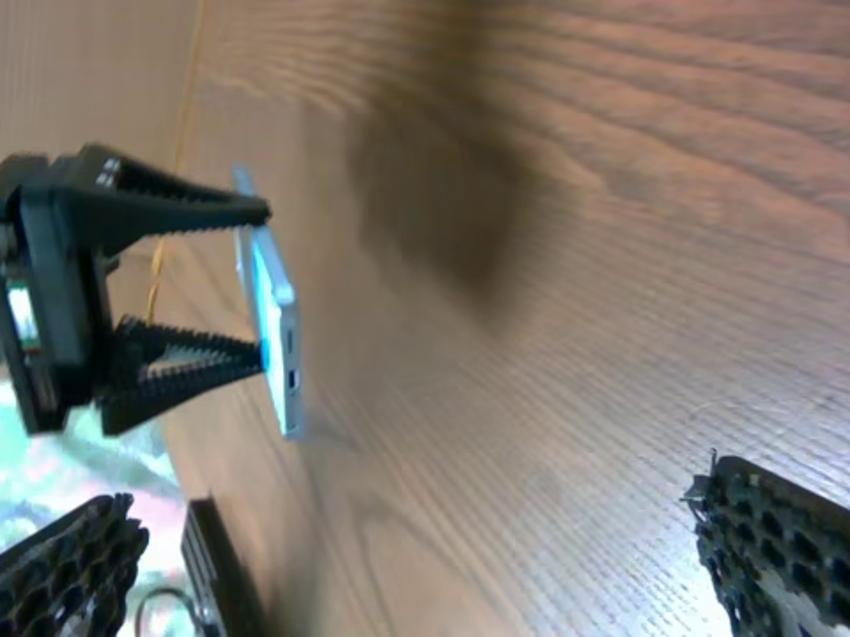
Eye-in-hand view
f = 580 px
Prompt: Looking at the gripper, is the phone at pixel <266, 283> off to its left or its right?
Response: Left!

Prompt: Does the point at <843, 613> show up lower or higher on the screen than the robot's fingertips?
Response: In the picture, the point at <843, 613> appears lower than the robot's fingertips.

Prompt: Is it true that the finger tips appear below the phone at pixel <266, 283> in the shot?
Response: Yes.

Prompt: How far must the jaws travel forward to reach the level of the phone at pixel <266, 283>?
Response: Looks like 124 mm.

